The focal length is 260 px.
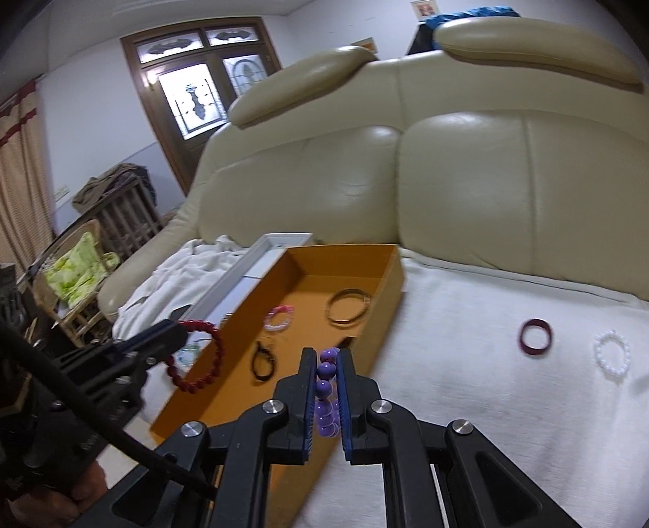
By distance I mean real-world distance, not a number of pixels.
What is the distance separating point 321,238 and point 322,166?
0.161 metres

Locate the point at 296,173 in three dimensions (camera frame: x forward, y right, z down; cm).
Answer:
(58.8, -6.5, -21.1)

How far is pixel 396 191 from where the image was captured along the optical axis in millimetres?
469

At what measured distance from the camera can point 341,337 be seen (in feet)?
1.066

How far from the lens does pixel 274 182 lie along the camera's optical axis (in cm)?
62.6

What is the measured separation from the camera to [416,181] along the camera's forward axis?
426mm

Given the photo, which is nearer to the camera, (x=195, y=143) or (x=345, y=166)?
(x=345, y=166)

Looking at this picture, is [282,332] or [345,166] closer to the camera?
[282,332]

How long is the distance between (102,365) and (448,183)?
47.7cm

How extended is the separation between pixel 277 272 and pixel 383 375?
0.242 m

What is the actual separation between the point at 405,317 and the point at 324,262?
0.164m

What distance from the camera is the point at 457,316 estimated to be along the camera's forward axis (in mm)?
296

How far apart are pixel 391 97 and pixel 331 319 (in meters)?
0.506

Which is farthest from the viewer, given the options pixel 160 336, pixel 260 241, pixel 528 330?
pixel 260 241

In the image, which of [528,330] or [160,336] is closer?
[160,336]

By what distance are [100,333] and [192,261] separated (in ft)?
4.419

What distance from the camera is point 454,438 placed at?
0.189ft

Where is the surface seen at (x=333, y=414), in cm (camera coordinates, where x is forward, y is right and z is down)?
(11.5, 0.4, 7.4)

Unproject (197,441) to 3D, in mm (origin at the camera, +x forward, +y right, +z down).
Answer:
(56, -37, 50)

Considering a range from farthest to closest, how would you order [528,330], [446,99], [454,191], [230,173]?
[230,173] > [446,99] > [454,191] > [528,330]

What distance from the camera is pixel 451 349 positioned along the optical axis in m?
0.260

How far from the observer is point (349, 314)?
1.158 feet

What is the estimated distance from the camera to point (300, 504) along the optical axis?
0.548 ft
